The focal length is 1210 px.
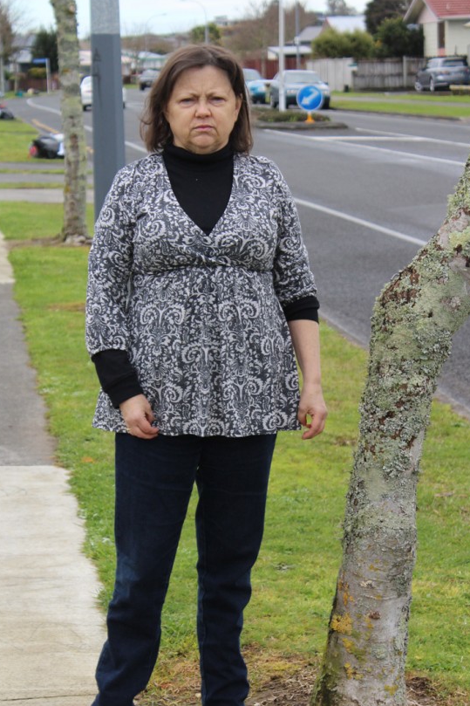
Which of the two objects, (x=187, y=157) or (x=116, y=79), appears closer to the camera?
(x=187, y=157)

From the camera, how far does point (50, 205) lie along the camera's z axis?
17631 millimetres

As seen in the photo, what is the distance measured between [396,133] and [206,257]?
2810cm

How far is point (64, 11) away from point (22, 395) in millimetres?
6755

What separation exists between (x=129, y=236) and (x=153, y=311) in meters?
0.20

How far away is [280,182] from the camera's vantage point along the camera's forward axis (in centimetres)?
318

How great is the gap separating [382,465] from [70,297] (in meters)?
7.41

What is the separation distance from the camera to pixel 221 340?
9.76 ft

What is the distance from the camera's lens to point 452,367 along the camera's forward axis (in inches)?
315

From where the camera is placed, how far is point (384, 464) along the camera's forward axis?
3.09 metres

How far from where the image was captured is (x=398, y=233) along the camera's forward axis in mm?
13710

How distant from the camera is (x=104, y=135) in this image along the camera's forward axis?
25.2 feet

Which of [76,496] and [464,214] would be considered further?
[76,496]

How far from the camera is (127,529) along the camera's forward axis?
3.10m

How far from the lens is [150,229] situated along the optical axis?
9.73 feet

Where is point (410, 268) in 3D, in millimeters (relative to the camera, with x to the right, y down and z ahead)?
(446, -215, 3094)

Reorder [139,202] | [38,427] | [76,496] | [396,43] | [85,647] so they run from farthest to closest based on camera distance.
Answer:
[396,43], [38,427], [76,496], [85,647], [139,202]

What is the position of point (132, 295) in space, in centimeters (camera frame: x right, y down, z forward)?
(-26, -15, 307)

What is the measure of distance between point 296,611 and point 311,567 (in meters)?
0.43

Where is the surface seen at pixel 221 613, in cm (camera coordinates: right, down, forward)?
(-4, 69, 322)

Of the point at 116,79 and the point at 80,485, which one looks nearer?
the point at 80,485

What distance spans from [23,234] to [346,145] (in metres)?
13.9

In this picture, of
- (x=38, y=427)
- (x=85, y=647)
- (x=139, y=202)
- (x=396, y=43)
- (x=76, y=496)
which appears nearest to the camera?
(x=139, y=202)
